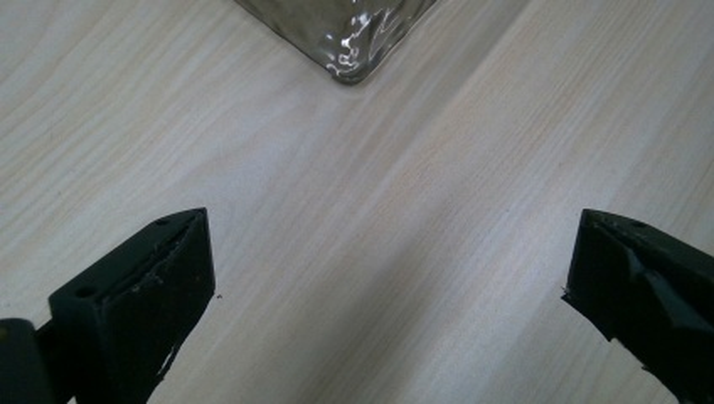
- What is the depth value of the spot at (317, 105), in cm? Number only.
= 16.8
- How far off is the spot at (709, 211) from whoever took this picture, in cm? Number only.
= 16.3
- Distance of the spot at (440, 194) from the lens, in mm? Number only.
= 161
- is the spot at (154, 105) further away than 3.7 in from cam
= yep
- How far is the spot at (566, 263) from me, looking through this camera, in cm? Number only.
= 15.6
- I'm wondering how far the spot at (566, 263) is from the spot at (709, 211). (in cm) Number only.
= 7.2
